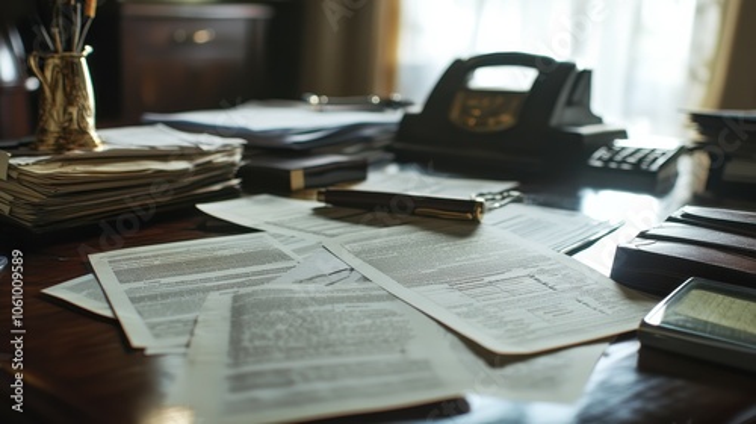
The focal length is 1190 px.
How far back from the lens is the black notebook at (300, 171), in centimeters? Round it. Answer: 118
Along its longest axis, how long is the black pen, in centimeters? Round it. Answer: 15
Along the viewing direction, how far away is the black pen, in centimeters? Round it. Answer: 108
